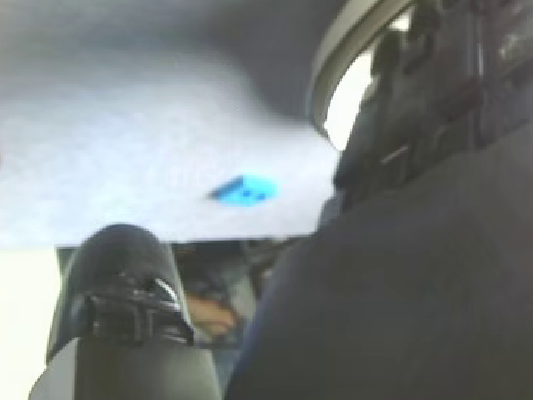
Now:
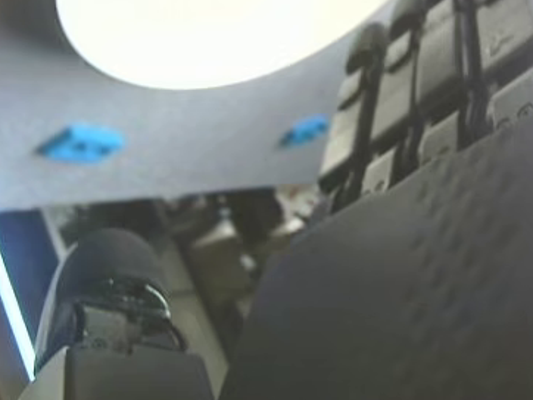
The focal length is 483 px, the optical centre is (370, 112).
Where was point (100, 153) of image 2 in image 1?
[258, 199]
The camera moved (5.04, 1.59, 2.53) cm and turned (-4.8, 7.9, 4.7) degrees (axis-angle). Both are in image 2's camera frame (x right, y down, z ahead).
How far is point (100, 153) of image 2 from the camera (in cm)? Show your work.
Same point in image 1: (258, 199)
Lens distortion: small
With the camera's turn undone = (258, 199) rotated by (4.8, -7.9, -4.7) degrees = (193, 172)
Parallax in x = 193 - 100 = 93 px
Pixels from centre = 193 - 370 = -177 px
Depth = (focal length × move right - pixels from centre × move ahead) / parallax = (483 × 5.04 - (-177) × 2.53) / 93 = (2434.32 - (-447.81)) / 93 = 2882.13 / 93 = 31.0 cm
